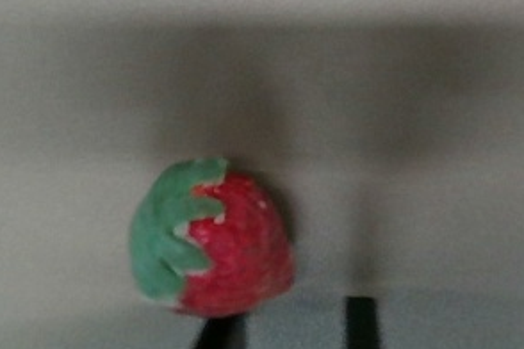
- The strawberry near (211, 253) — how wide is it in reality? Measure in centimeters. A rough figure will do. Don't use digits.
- three centimetres
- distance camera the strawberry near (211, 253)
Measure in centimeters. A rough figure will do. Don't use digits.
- thirteen centimetres
